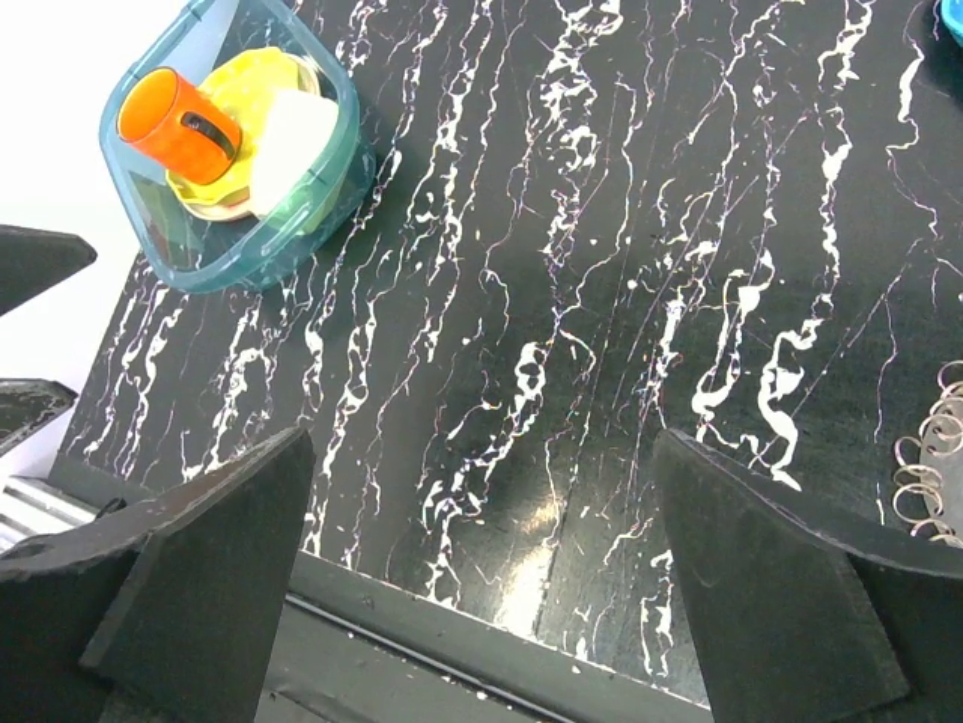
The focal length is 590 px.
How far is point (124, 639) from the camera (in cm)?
7.3
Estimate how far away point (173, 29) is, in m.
0.648
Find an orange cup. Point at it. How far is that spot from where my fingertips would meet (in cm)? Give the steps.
Where the fingertips would meet: at (480, 445), depth: about 14.9 cm
Orange cup: at (169, 119), depth: about 55.8 cm
Ahead = object depth - fingertip depth = 55.8 - 14.9 = 40.9 cm
Right of the fingertips: about -30.3 cm
Down from the fingertips: about -25.7 cm
Straight-line distance = sqrt(ahead^2 + right^2 + down^2) = sqrt(40.9^2 + (-30.3)^2 + (-25.7)^2) = 57.0 cm
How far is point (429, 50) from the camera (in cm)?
59.0
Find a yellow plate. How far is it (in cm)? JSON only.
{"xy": [243, 86], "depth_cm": 66.2}
